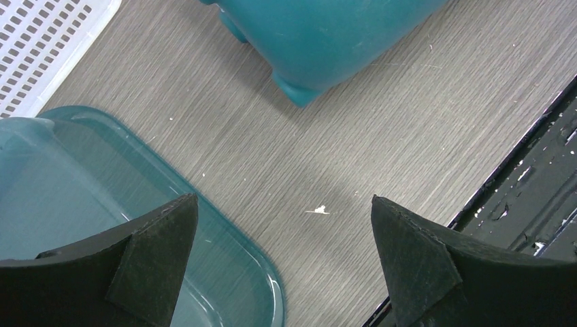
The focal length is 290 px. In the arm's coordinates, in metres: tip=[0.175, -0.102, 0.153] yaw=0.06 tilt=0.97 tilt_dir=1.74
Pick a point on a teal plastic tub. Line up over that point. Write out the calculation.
Teal plastic tub: pixel (85, 177)
Where the gripper would land: (309, 196)
Error right in the picture ≈ -0.255 m
Error up in the picture ≈ 0.021 m
Picture right, in the arm's axes = (cos(yaw), sin(yaw)) = (cos(0.06), sin(0.06)) = (0.998, 0.060)
Picture up, in the arm's axes = (-sin(yaw), cos(yaw)) = (-0.060, 0.998)
Move = error right × picture right + error up × picture up = -0.255 × (0.998, 0.060) + 0.021 × (-0.060, 0.998) = (-0.256, 0.006) m
New position = tip + move = (0.175, -0.102) + (-0.256, 0.006) = (-0.081, -0.096) m
Distance to move = √((-0.256)² + 0.006²) = 0.256 m
Lined up already (within 0.02 m)? 0.256 ≥ 0.02, so no
